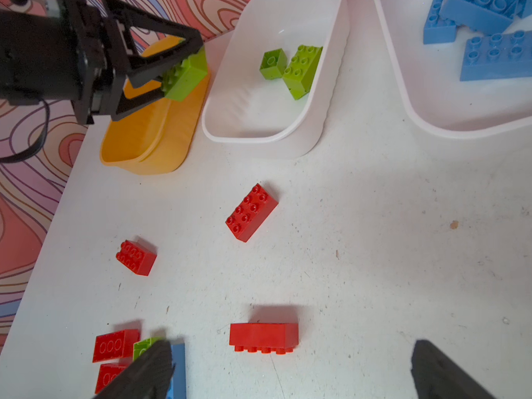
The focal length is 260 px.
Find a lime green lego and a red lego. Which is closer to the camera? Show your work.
Lime green lego: pixel (183, 77), depth ≈ 25.9 cm
Red lego: pixel (258, 205), depth ≈ 31.6 cm
Comparison: 25.9 < 31.6
Closer to the camera: lime green lego
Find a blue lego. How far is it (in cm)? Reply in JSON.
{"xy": [499, 56], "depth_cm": 23.8}
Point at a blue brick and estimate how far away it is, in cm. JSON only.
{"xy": [479, 4], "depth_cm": 25.0}
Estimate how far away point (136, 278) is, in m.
0.40
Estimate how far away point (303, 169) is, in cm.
32.6
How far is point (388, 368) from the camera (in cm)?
22.1
